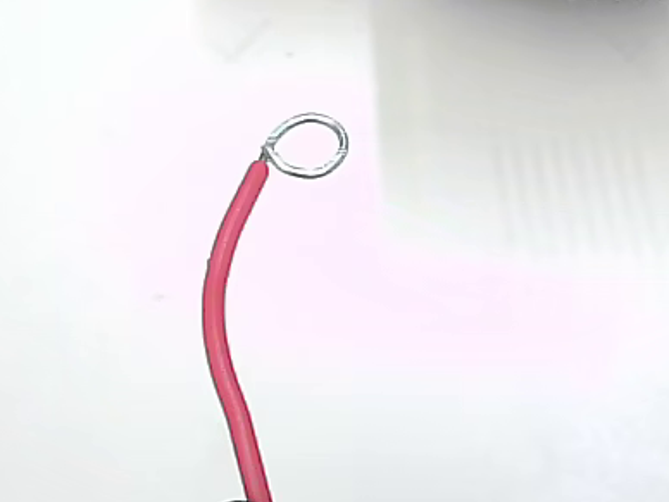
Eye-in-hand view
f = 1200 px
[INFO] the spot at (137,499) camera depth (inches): 11
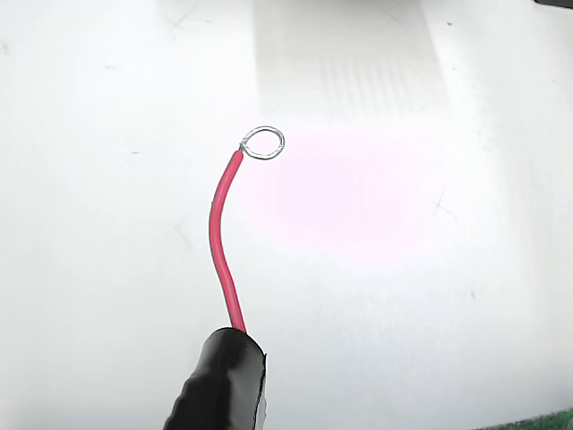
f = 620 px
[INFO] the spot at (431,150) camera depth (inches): 11
